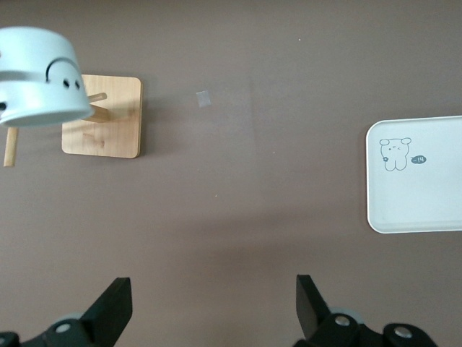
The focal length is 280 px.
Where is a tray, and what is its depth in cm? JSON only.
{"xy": [413, 155], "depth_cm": 53.8}
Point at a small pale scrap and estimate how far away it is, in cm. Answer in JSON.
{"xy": [204, 101], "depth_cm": 55.5}
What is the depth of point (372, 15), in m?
0.52
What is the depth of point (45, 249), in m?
0.60
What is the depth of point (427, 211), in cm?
54.5
